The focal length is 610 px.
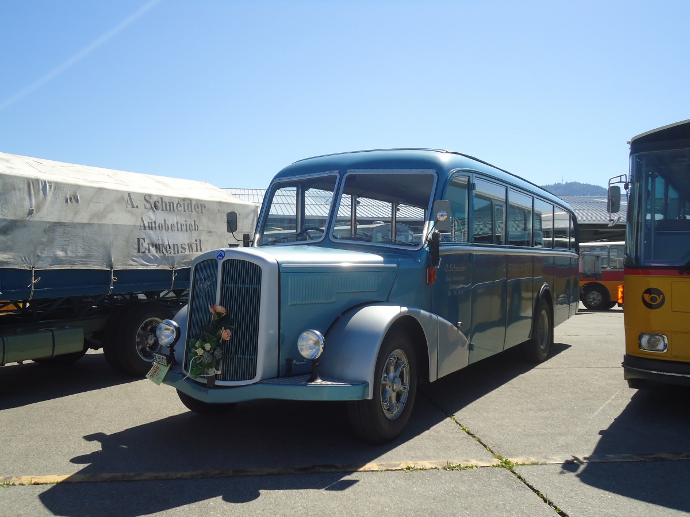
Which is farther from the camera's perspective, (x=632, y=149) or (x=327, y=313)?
(x=632, y=149)

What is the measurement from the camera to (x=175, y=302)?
28.9ft

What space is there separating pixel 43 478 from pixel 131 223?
4.14m

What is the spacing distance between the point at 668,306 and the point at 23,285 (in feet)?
21.0

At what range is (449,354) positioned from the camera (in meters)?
5.90

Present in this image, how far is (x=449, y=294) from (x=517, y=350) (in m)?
4.34

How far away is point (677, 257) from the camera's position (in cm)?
552

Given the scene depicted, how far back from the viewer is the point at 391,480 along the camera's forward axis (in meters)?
4.18

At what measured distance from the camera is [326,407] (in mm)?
6250

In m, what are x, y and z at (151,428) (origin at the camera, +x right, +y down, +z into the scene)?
(-1.75, 1.54, 5.50)

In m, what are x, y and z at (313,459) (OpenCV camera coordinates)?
(-0.24, 1.54, 4.64)

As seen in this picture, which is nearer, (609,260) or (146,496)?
(146,496)

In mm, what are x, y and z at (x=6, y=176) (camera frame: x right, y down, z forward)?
(-3560, -862, 6406)

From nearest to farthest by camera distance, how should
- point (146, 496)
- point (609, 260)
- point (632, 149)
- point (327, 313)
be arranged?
1. point (146, 496)
2. point (327, 313)
3. point (632, 149)
4. point (609, 260)

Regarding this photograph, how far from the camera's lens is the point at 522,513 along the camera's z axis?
3.65m

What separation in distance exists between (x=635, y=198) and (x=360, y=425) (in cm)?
346

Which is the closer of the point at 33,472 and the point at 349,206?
the point at 33,472

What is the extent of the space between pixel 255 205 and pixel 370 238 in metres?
4.23

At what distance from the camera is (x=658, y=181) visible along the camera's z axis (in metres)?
5.79

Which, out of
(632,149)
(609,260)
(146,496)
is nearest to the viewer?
(146,496)

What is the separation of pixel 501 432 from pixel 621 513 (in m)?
1.67

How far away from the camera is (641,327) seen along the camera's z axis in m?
5.65

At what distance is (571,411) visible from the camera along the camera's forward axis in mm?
6016
